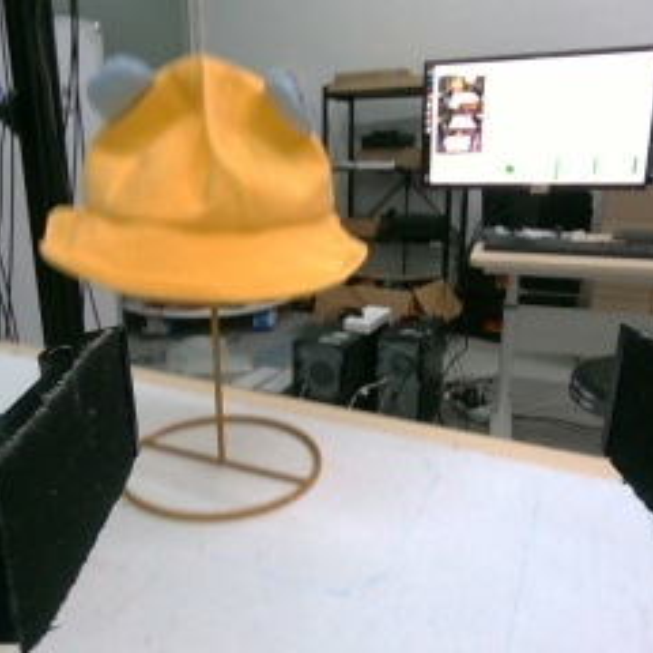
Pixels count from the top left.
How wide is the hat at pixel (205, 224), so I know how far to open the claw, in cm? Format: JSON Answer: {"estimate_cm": 17.2}
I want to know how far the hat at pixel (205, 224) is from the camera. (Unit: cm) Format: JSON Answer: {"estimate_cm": 33.8}
